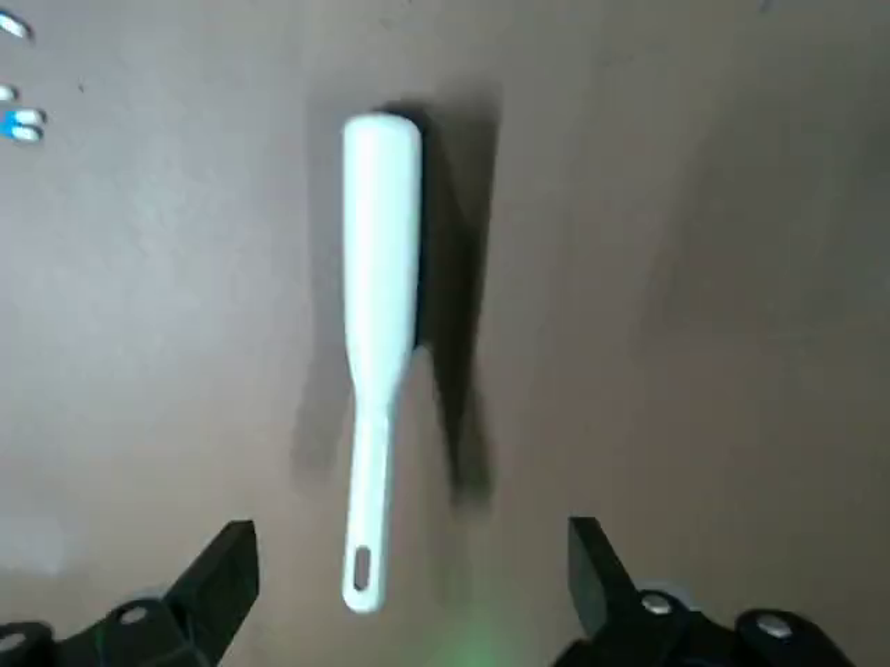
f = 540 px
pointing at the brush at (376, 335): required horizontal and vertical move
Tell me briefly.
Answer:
The move is 3.0 cm left and 3.9 cm up.
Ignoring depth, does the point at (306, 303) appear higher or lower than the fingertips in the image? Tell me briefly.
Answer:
In the image, the point at (306, 303) appears higher than the fingertips.
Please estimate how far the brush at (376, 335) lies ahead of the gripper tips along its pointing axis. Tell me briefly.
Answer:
About 14.2 cm, forward only.
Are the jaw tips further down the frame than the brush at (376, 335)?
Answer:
Yes.
